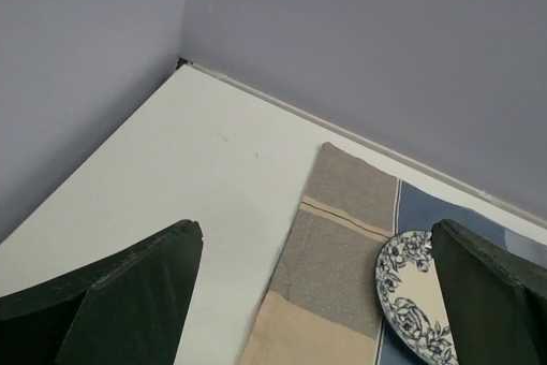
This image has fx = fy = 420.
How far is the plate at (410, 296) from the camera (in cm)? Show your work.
True span: about 17.2 cm
Opposite edges: (398, 235), (425, 361)
Span in the image = sqrt((425 - 398)^2 + (361 - 235)^2) = 129 px
Distance from the camera = focal length * true span / span in the image = 420 * 17.2 / 129 = 56.0 cm
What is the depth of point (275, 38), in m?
0.68
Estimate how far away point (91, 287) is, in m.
0.09
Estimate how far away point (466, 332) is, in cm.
11.7
